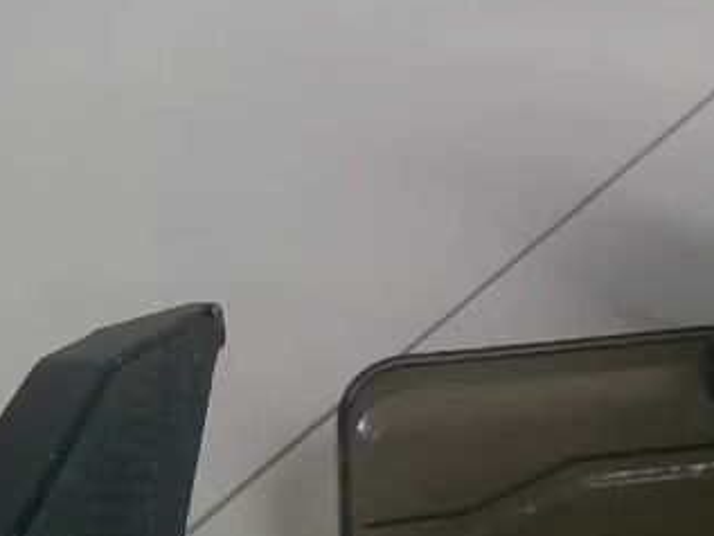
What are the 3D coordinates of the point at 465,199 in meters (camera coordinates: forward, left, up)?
(0.266, -0.033, 0.020)

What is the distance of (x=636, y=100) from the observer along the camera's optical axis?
29.7 centimetres

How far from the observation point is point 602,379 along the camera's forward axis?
7.54 inches

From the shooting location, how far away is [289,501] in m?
0.20

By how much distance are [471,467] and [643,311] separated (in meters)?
0.07

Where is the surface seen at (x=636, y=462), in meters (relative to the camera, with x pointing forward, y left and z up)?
(0.179, -0.058, -0.041)

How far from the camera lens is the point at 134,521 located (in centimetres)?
7.7

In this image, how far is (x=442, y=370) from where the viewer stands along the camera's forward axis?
197 mm

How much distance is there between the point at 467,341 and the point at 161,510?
14.6 centimetres

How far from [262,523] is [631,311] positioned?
0.10 meters

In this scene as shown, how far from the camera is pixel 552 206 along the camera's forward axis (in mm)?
260

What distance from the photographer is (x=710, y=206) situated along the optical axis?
25.2 cm

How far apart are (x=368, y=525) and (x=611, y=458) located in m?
0.05

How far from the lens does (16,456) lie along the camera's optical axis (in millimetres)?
67

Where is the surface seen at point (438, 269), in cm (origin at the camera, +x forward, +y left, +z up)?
(24.5, -2.3, -0.1)

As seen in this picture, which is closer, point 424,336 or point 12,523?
point 12,523

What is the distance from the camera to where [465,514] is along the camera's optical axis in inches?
7.06

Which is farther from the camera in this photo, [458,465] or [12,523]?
[458,465]

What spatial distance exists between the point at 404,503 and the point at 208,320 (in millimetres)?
96
